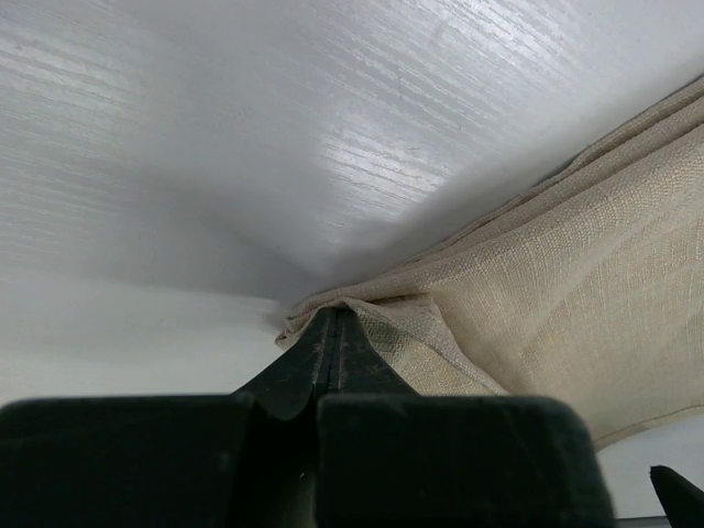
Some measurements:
Could you estimate how far the spot at pixel (410, 90) is from the camera in mm? Roughly is fine.
Estimated at 110 mm.
Work out how far the spot at pixel (420, 332) is from the spot at pixel (262, 282). Report lengths in mm. Roughly is fine.
They're about 57 mm apart.
If I'm looking through this camera, how far away is the spot at pixel (33, 345) in mm? Roughly is fine.
It's roughly 137 mm from the lens.
How far away does the spot at pixel (24, 110) sit from the point where this was shot in mm? Roughly is fine.
94 mm or so.
